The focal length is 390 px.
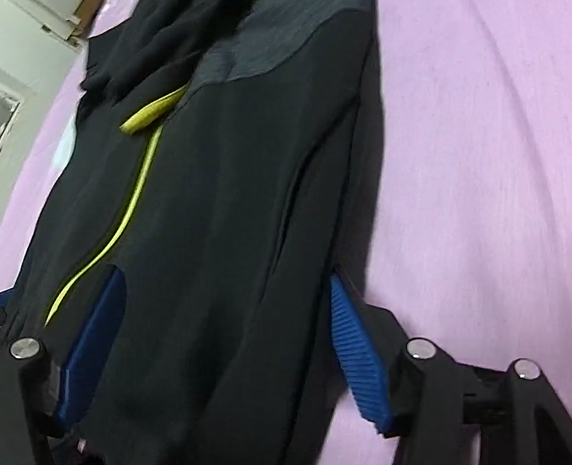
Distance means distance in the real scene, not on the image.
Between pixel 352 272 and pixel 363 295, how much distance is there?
10mm

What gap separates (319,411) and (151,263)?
110 millimetres

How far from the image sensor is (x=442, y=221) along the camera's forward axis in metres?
0.13

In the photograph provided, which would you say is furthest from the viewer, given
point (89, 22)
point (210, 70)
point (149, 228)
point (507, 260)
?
point (89, 22)

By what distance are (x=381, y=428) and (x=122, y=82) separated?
277 mm

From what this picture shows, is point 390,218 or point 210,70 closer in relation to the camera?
point 390,218

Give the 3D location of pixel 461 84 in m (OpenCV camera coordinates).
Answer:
(0.073, -0.056, 0.137)

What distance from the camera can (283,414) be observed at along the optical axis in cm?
11.9

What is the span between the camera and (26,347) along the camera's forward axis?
2.73 inches

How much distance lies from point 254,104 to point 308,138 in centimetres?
5.7

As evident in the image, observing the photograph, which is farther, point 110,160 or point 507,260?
point 110,160

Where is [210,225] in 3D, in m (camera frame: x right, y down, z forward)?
(-0.035, -0.003, 0.179)

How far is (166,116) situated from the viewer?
0.26 metres

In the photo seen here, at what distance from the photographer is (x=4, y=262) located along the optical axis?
1.414 feet

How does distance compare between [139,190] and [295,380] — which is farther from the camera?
[139,190]

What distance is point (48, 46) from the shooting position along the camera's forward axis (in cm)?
121.7

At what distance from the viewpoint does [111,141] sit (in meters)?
0.30

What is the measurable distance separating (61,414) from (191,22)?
0.25 metres

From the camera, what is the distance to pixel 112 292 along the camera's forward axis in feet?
0.33

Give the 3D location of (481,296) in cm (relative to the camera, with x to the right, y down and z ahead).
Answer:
(6.2, 2.1, 11.0)

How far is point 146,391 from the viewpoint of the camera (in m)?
0.16

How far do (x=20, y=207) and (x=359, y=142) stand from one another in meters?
0.53

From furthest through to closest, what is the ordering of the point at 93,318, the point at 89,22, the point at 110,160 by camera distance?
the point at 89,22, the point at 110,160, the point at 93,318
